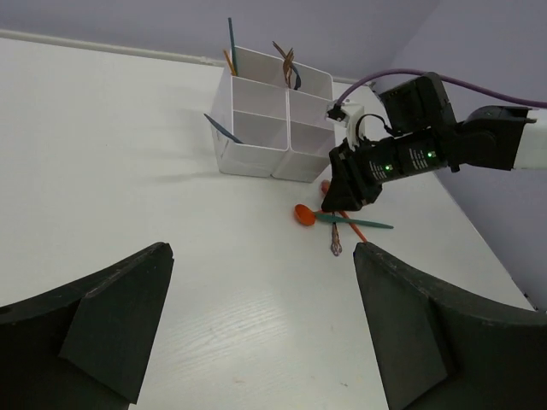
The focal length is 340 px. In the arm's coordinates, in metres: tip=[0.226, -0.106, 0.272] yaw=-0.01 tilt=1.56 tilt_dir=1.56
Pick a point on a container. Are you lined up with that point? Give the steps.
Container: at (257, 141)
Spot straight below the gripper: (163, 373)
Error right in the picture ≈ 0.070 m
Error up in the picture ≈ 0.334 m
Picture right, in the arm's axes = (cos(yaw), sin(yaw)) = (cos(-0.01), sin(-0.01)) = (1.000, -0.010)
Picture up, in the arm's axes = (-sin(yaw), cos(yaw)) = (0.010, 1.000)
Move = error right · picture right + error up · picture up = 0.070 · (1.000, -0.010) + 0.334 · (0.010, 1.000) = (0.073, 0.333) m
Target = tip + move = (0.226, -0.106) + (0.073, 0.333) = (0.299, 0.227) m
Distance to move = √(0.073² + 0.333²) = 0.341 m
Lined up (within 0.02 m)? 0.341 ≥ 0.02, so no
